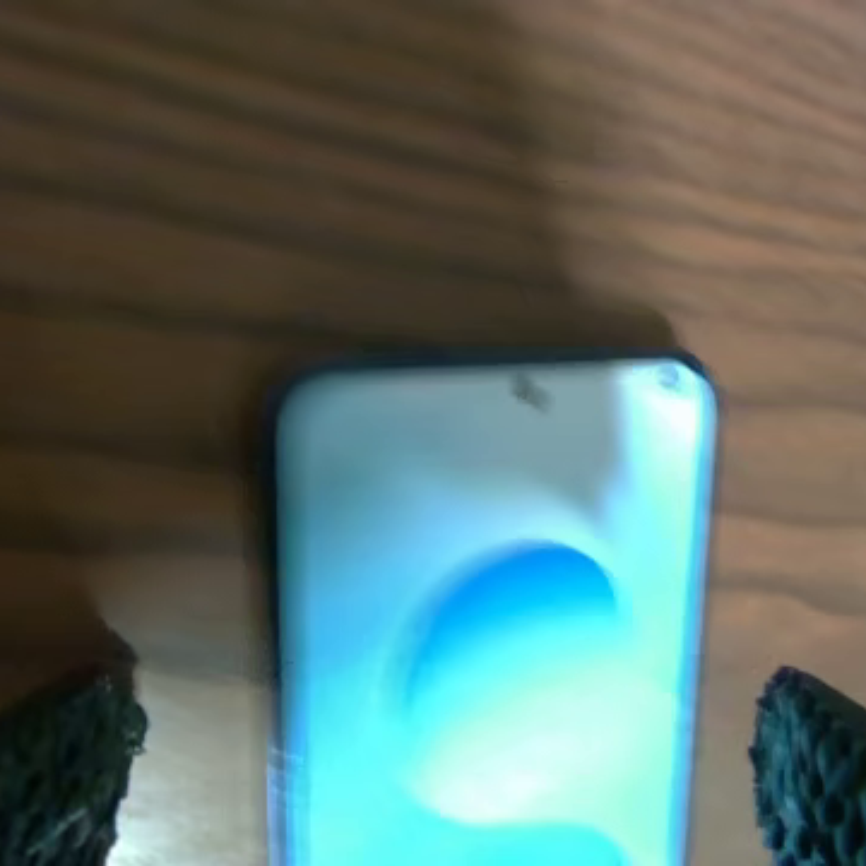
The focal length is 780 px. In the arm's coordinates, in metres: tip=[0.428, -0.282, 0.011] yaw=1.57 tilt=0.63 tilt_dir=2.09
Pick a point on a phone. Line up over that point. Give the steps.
Phone: pixel (491, 484)
Spot straight below the gripper: (396, 675)
Offset right in the picture: about 0.013 m
Offset up in the picture: about 0.025 m
Picture right, in the arm's axes = (cos(yaw), sin(yaw)) = (cos(1.57), sin(1.57)) = (0.001, 1.000)
Picture up, in the arm's axes = (-sin(yaw), cos(yaw)) = (-1.000, 0.001)
Move = offset right * picture right + offset up * picture up = 0.013 * (0.001, 1.000) + 0.025 * (-1.000, 0.001) = (-0.025, 0.013) m
New position = tip + move = (0.428, -0.282) + (-0.025, 0.013) = (0.403, -0.269) m
Distance to move = sqrt((-0.025)^2 + 0.013^2) = 0.028 m
Lined up before moving (within 0.02 m)? 0.028 >= 0.02, so no
